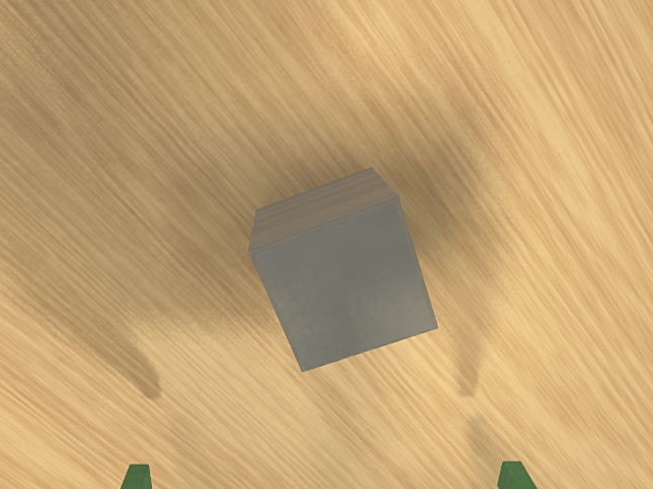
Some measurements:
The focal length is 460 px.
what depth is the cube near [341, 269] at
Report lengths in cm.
8.7 cm.
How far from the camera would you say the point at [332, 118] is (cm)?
10.6 cm.
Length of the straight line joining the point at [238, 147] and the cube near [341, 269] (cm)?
4.1 cm.
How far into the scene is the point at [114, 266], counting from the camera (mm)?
114 mm.
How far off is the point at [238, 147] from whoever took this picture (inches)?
4.2 in.
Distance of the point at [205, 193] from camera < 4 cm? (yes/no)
No.
